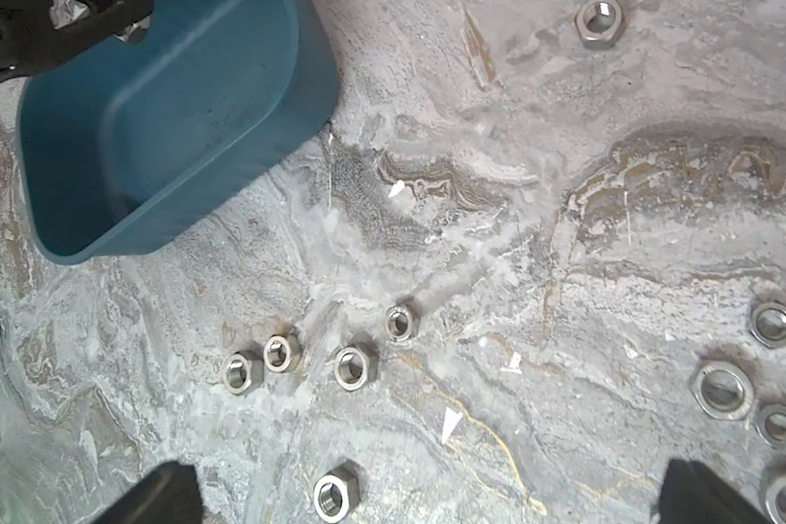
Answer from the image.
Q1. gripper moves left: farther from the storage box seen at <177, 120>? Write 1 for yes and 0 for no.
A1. 0

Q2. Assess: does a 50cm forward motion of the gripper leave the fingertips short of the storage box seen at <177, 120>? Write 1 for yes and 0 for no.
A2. 0

